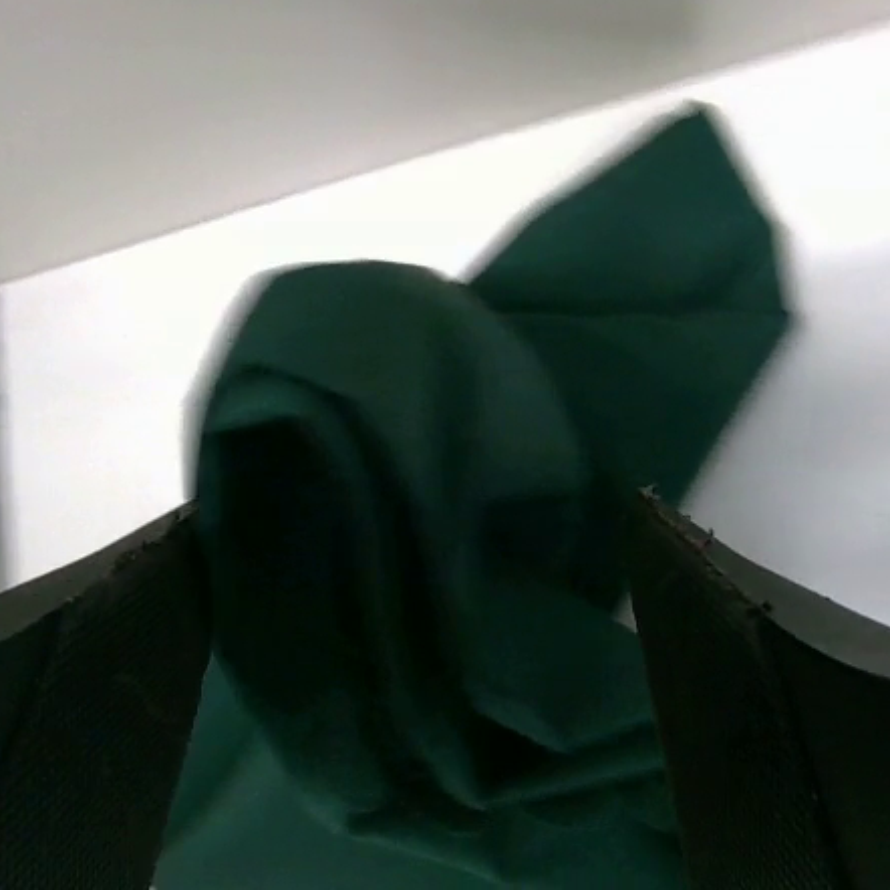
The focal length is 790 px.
The Euclidean distance from the gripper fingertips to the cloth at (427, 713) is forty-one millimetres.
